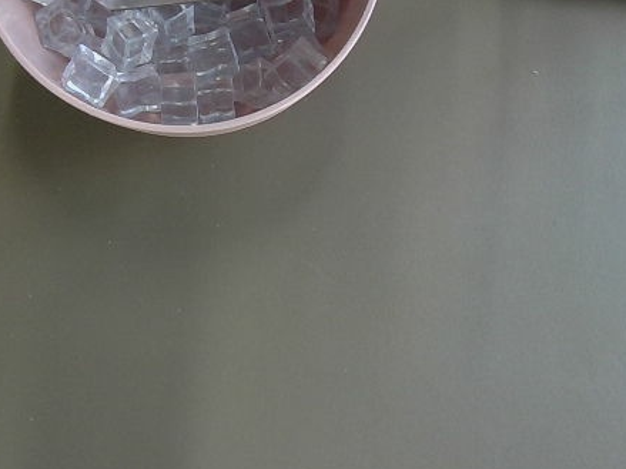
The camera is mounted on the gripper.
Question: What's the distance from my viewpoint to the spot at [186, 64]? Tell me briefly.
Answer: In this image, the depth of the spot at [186, 64] is roughly 0.346 m.

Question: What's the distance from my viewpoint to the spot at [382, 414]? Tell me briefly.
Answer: In this image, the depth of the spot at [382, 414] is roughly 0.392 m.

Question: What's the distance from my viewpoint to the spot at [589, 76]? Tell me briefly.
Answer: In this image, the depth of the spot at [589, 76] is roughly 0.428 m.

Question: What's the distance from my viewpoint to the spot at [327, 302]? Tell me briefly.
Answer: In this image, the depth of the spot at [327, 302] is roughly 0.396 m.

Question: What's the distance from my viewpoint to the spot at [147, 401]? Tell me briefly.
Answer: In this image, the depth of the spot at [147, 401] is roughly 0.379 m.

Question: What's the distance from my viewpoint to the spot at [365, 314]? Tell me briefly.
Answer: In this image, the depth of the spot at [365, 314] is roughly 0.397 m.

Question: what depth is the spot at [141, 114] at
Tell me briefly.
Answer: The spot at [141, 114] sits 0.344 m from the camera.

